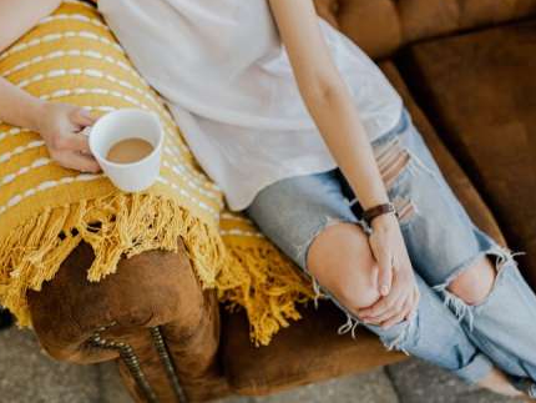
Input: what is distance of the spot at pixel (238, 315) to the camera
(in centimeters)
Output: 132.9 cm
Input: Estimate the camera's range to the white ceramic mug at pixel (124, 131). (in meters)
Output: 1.098 m
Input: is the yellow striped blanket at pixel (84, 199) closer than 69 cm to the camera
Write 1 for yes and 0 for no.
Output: 0
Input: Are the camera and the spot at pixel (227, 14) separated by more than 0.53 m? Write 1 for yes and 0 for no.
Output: 1
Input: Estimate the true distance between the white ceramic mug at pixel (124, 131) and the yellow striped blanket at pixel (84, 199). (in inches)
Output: 4.2 in
